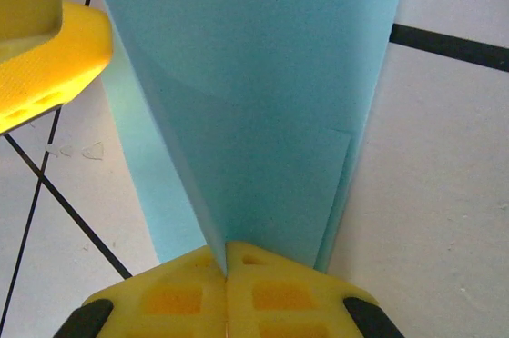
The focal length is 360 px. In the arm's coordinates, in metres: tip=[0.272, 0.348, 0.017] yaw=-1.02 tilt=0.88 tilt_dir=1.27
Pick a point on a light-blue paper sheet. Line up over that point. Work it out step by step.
Light-blue paper sheet: at (252, 14)
Spot straight below the gripper: (237, 258)
Gap right in the picture ≈ 0.008 m
Gap up in the picture ≈ 0.068 m
Picture right, in the arm's axes = (cos(yaw), sin(yaw)) = (cos(-1.02), sin(-1.02)) = (0.523, -0.852)
Picture up, in the arm's axes = (-sin(yaw), cos(yaw)) = (0.852, 0.523)
Move = gap right × picture right + gap up × picture up = 0.008 × (0.523, -0.852) + 0.068 × (0.852, 0.523) = (0.062, 0.029) m
Goal = tip + move = (0.272, 0.348) + (0.062, 0.029) = (0.334, 0.377) m
Length of the move = √(0.062² + 0.029²) = 0.068 m
Lined up to begin with (within 0.02 m)? 0.068 ≥ 0.02, so no
